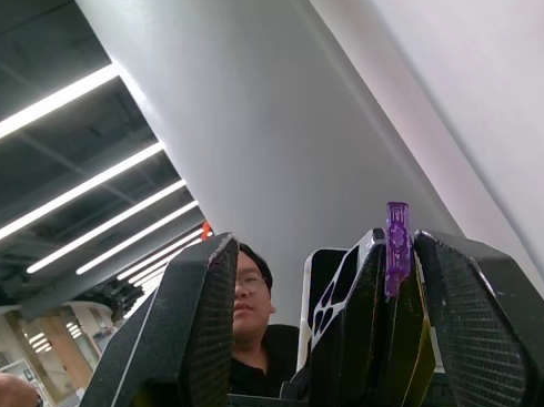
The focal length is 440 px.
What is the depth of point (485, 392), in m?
0.069
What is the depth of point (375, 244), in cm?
8.9
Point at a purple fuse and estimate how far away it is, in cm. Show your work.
Position in the image: (398, 217)
Edges: (397, 293), (399, 203)
Size in the image = √((399 − 397)² + (293 − 203)²) = 90 px
True size ≈ 2.0 cm
Depth = focal length × true size / size in the image = 440 × 2.0 / 90 = 9.8 cm
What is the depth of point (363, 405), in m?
0.106
